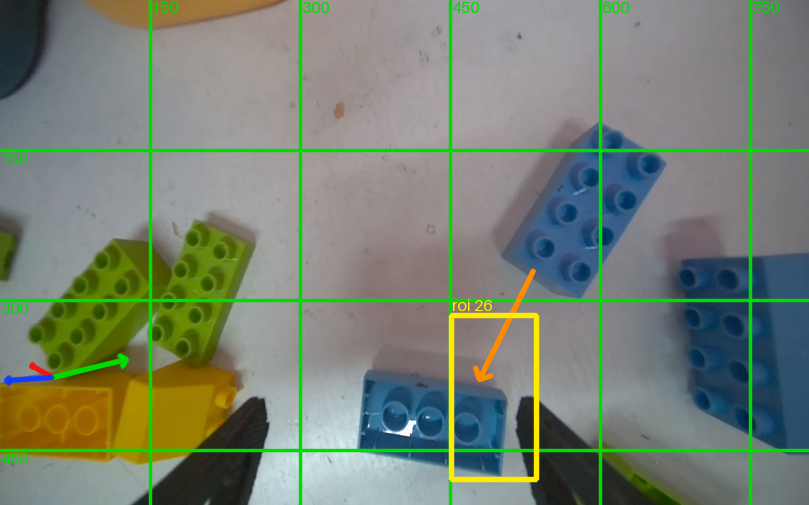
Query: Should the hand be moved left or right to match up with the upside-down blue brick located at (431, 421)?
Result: Right, judging by the image.
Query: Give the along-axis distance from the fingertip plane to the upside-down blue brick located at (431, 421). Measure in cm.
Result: 2.1 cm ahead.
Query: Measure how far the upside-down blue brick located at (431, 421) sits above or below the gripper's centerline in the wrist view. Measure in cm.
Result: It's 3.7 cm down.
